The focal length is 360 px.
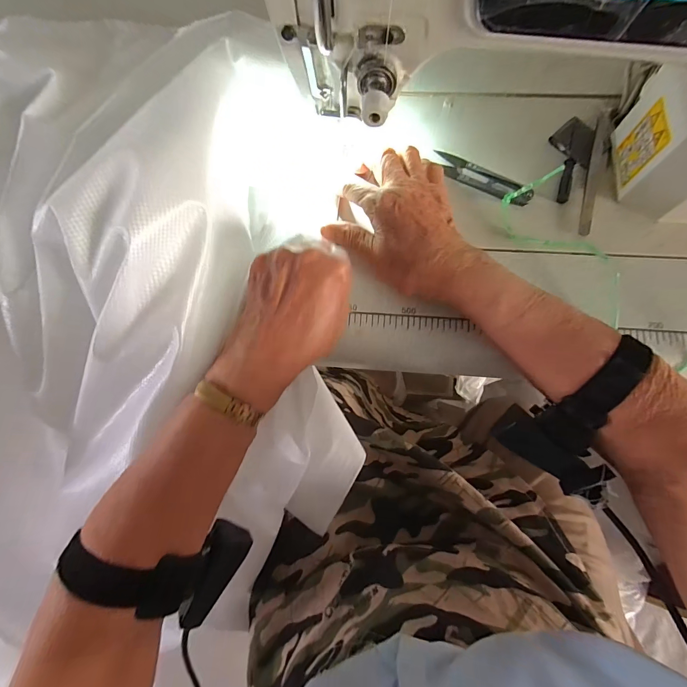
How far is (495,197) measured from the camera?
324 millimetres

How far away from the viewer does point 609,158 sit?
0.333 meters

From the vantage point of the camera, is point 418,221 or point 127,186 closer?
point 127,186

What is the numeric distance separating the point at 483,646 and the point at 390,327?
0.235 m

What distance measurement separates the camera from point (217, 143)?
0.925 feet

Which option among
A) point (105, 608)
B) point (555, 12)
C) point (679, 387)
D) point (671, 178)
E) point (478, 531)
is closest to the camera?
point (555, 12)

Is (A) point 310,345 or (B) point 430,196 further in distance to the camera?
(B) point 430,196

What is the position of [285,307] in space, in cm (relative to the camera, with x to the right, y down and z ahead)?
(-3.8, -2.4, 23.8)

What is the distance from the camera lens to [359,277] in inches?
12.40

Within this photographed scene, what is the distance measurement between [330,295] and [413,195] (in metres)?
0.115

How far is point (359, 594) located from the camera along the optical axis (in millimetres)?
346

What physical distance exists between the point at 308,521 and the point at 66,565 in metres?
0.248

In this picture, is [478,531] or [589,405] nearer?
[589,405]

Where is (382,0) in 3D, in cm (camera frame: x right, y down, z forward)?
(2.0, -17.7, 18.5)

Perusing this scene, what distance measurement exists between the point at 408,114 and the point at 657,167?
0.218 metres

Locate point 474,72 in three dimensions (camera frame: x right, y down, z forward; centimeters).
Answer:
(13.5, -27.9, 36.8)

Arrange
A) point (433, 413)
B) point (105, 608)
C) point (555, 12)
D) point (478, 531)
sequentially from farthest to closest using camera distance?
point (433, 413)
point (478, 531)
point (105, 608)
point (555, 12)

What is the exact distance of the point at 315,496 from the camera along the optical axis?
413mm

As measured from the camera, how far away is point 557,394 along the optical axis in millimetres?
256

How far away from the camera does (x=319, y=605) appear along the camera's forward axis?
0.370 metres

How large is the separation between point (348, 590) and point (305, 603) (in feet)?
0.188

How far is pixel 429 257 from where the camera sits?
27.1 centimetres

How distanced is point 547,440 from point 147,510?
0.271 meters
